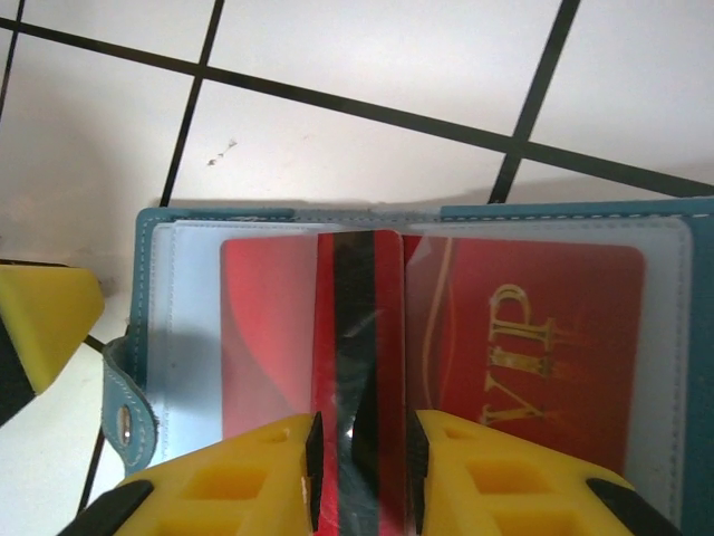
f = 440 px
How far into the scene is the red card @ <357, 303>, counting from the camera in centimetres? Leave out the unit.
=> 9.6
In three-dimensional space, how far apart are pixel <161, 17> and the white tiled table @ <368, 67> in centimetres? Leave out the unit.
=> 8.0
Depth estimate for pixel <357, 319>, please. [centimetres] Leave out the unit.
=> 9.6
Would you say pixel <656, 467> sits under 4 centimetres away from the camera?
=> No.
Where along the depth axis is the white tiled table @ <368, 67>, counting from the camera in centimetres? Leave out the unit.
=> 11.6
